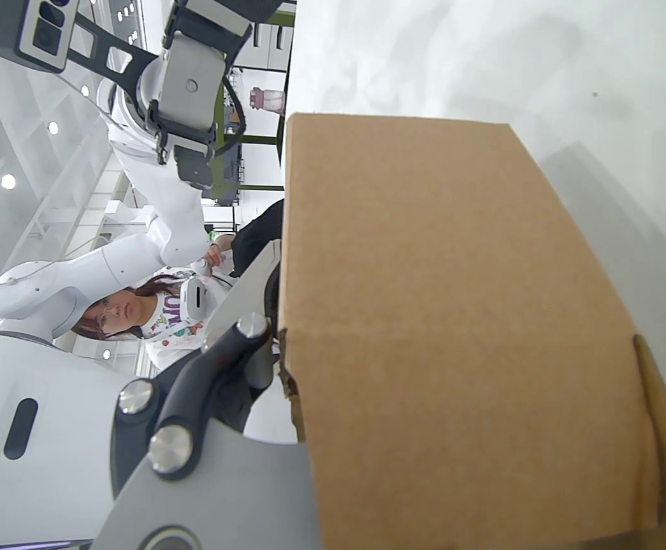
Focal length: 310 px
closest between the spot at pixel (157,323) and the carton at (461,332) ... The carton at (461,332).
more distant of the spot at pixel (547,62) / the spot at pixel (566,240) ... The spot at pixel (547,62).
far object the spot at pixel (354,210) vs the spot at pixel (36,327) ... The spot at pixel (36,327).
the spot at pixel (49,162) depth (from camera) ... 414.3 cm.
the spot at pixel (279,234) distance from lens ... 80.8 cm.
